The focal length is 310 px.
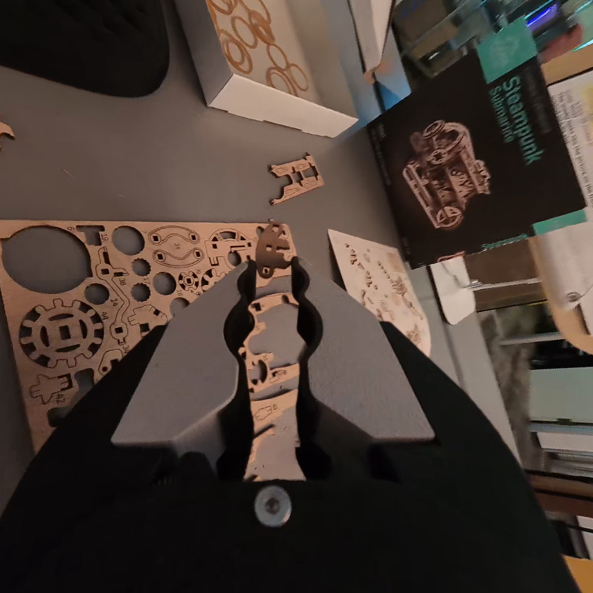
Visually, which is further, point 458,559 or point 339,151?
point 339,151

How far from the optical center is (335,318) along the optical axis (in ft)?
0.321

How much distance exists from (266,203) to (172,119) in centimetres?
8.5

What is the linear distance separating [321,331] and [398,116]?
389 millimetres

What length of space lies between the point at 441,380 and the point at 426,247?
34.6cm

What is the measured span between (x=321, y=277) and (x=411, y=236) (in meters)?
0.320

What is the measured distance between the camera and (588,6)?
362.7 cm

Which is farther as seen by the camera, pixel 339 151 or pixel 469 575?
pixel 339 151

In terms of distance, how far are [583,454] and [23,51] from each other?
499.5 centimetres

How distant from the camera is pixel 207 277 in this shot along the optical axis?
0.609 feet

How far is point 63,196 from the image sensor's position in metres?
0.141

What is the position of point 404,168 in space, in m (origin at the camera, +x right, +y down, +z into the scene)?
(0.132, -0.161, 0.390)

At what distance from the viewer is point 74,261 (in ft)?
0.454

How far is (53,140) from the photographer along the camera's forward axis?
0.465 feet

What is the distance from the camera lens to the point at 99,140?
0.158 metres

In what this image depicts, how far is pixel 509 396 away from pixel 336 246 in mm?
3864

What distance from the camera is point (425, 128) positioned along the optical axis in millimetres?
366

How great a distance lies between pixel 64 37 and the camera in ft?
0.455

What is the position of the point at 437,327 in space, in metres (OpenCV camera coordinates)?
(0.192, 0.040, 0.441)

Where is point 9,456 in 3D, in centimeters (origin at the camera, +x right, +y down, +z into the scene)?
(-10.7, 5.9, 11.1)
